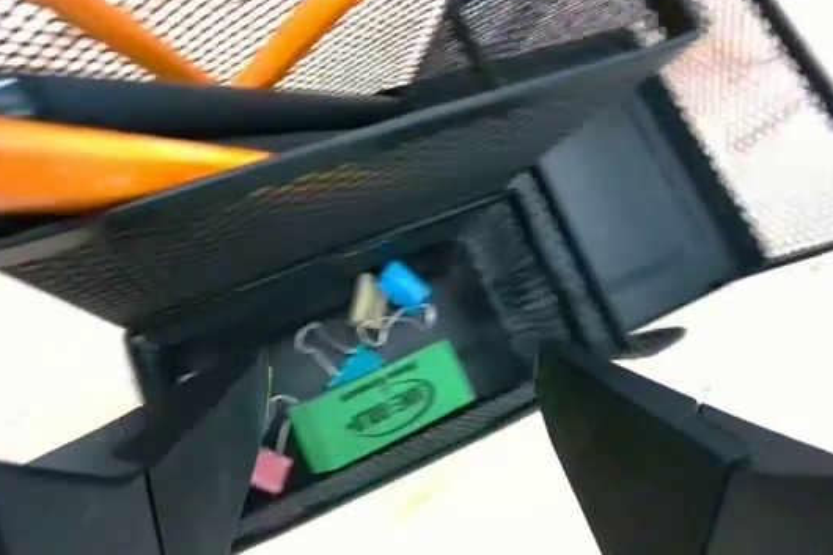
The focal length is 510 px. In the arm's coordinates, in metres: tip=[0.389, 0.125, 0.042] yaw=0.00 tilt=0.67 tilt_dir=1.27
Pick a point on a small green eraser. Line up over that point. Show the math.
Small green eraser: pixel (381, 401)
Spot straight below the gripper: (368, 380)
Gap right in the image ≈ 0.003 m
Gap up in the image ≈ -0.006 m
Image right, in the arm's axes = (cos(yaw), sin(yaw)) = (cos(0.00), sin(0.00)) = (1.000, 0.000)
Image up, in the arm's axes = (-sin(yaw), cos(yaw)) = (0.000, 1.000)
Move = gap right × image right + gap up × image up = 0.003 × (1.000, 0.000) + (-0.006) × (0.000, 1.000) = (0.003, -0.006) m
Goal = tip + move = (0.389, 0.125) + (0.003, -0.006) = (0.392, 0.119) m
Distance to move = √(0.003² + (-0.006)²) = 0.007 m
Lined up to begin with (within 0.02 m)? 0.007 < 0.02, so yes
